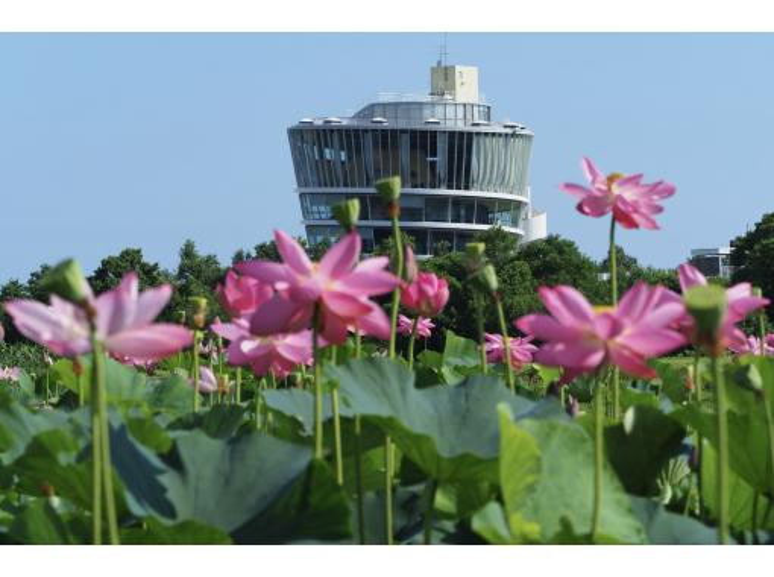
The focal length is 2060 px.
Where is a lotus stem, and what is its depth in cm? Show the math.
Position in the image: (103, 435)
Edge pixels: (94, 327), (114, 544)
Size in pixels = √((114 − 94)² + (544 − 327)²) = 218 px
True size ≈ 26.6 cm
Distance = focal length × true size ÷ size in pixels = 2060 × 26.6 ÷ 218 = 251.4 cm
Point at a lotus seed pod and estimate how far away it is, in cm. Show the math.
Position in the image: (67, 281)
Edge pixels: (49, 271), (90, 295)
Size in pixels = √((90 − 49)² + (295 − 271)²) = 48 px
True size ≈ 5.7 cm
Distance = focal length × true size ÷ size in pixels = 2060 × 5.7 ÷ 48 = 244.6 cm
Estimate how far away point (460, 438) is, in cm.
326.4
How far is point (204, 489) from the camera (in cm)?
292.0
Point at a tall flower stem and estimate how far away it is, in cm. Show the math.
Position in the image: (393, 340)
Edge pixels: (387, 544), (396, 201)
Size in pixels = √((396 − 387)² + (544 − 201)²) = 343 px
True size ≈ 55.7 cm
Distance = focal length × true size ÷ size in pixels = 2060 × 55.7 ÷ 343 = 334.5 cm
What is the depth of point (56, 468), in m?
2.99
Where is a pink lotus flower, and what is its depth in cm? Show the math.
Position in the image: (110, 324)
Edge pixels: (14, 321), (190, 331)
Size in pixels = √((190 − 14)² + (331 − 321)²) = 176 px
True size ≈ 21.6 cm
Distance = focal length × true size ÷ size in pixels = 2060 × 21.6 ÷ 176 = 252.8 cm
